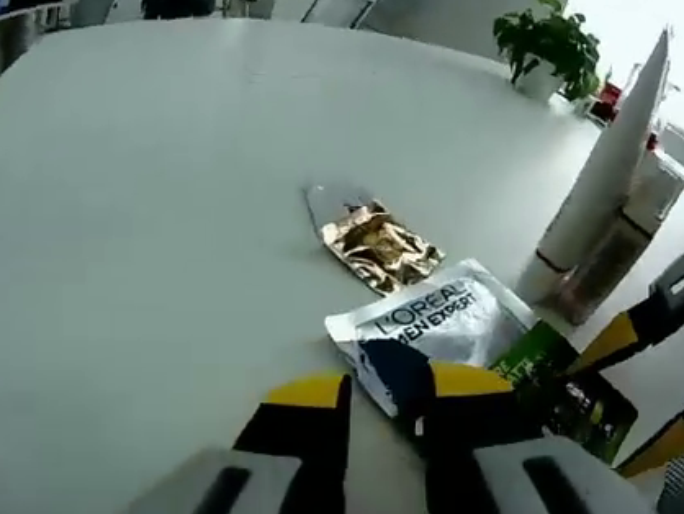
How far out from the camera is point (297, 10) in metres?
2.250

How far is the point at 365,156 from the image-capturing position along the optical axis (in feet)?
0.998

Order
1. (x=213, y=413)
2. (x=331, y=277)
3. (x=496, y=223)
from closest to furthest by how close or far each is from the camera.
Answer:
(x=213, y=413), (x=331, y=277), (x=496, y=223)

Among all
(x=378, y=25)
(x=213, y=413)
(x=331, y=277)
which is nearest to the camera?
(x=213, y=413)

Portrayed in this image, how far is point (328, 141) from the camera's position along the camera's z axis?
1.025ft

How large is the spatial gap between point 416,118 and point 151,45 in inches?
20.09

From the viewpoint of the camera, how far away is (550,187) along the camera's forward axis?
1.151ft

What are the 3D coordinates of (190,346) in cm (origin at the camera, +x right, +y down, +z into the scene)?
(-6.9, 4.2, 14.4)

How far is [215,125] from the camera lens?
0.966 feet

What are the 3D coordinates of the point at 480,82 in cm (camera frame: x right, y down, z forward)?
(35.4, -44.6, 76.1)

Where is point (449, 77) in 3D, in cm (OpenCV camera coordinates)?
(24.3, -41.0, 69.2)

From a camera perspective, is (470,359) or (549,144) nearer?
(470,359)

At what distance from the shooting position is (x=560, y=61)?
0.714m

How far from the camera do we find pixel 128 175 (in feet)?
0.709

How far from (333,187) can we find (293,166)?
41mm

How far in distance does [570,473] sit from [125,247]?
8.49 inches

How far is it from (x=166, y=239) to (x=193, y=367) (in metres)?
0.083

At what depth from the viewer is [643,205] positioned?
13.3cm

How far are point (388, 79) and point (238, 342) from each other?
539 mm

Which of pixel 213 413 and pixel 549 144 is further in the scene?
pixel 549 144

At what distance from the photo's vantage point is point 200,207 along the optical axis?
0.211m

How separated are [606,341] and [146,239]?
0.262m
